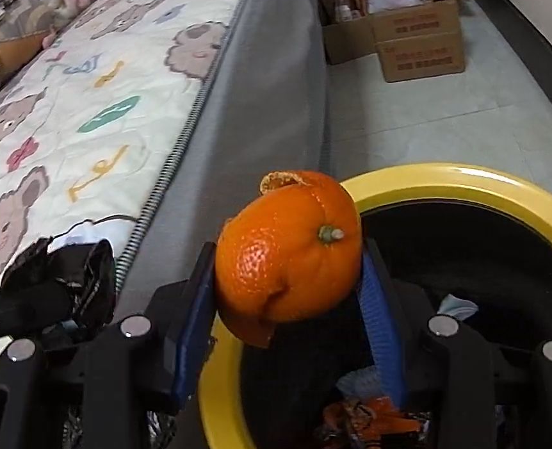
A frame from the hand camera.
Tell me how far into the scene the spot at column 116, row 172 sits, measured from the camera. In cm, please. Digits only.
38.3
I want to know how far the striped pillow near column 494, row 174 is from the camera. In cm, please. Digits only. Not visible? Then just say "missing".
missing
So is the spot at column 547, row 27 further from the camera than 140 centimeters, would you say? (Y/N)
N
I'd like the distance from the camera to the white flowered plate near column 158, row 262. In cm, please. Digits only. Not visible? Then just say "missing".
missing
